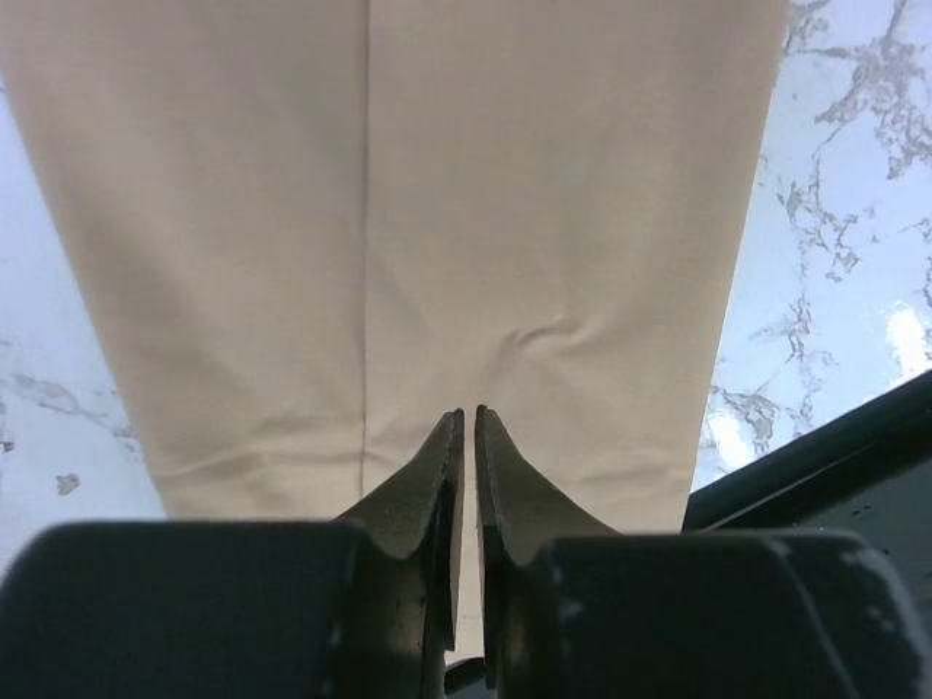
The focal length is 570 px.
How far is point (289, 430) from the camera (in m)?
0.21
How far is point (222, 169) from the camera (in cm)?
17.8
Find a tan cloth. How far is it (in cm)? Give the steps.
Position in the image: (351, 219)
Endpoints: (73, 265), (731, 265)
Size in pixels = 731 − 73 = 658 px
True size ≈ 22.0 cm
Distance from the camera = focal length × true size / size in pixels = 570 × 22.0 / 658 = 19.1 cm
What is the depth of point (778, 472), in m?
0.24
